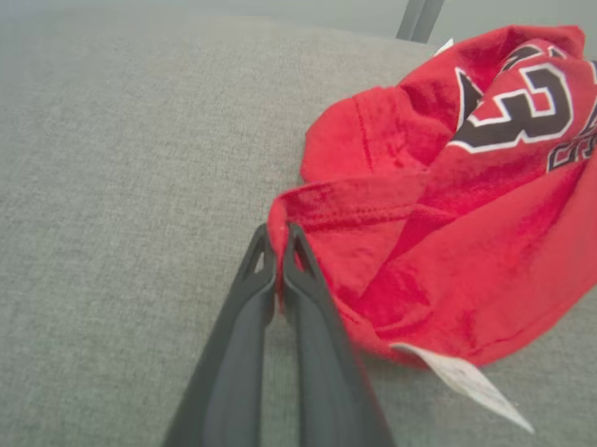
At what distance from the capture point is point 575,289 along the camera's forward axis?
0.468 feet

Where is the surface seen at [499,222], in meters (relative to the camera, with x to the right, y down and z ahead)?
(0.092, -0.001, 0.150)

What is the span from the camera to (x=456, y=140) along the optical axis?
0.163 metres

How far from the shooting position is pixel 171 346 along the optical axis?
0.380ft

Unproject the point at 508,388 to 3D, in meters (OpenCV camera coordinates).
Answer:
(0.082, 0.065, 0.128)

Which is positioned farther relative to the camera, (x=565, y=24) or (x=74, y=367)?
(x=565, y=24)

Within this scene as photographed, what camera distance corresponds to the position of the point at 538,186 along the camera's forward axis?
0.164 metres

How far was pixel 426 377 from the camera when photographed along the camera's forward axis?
4.94 inches

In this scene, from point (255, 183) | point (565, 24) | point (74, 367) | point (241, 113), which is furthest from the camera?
point (565, 24)

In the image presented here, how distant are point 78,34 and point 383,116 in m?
0.282

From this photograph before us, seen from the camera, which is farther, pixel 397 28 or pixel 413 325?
pixel 397 28

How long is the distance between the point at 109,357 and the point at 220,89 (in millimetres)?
181

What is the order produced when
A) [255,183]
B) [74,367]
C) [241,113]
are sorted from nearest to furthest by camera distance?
[74,367], [255,183], [241,113]

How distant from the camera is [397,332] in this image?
12.4cm

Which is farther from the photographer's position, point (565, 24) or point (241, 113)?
point (565, 24)

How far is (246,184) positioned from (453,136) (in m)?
0.120

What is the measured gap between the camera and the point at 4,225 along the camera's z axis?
12.9 cm

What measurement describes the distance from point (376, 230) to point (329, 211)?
0.92 inches

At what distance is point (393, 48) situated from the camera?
31.7cm

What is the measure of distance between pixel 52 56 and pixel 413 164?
0.284 meters

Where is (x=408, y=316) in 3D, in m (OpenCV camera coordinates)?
(0.043, 0.036, 0.127)

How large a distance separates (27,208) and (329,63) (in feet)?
0.796

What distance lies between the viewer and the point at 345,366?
0.063 metres
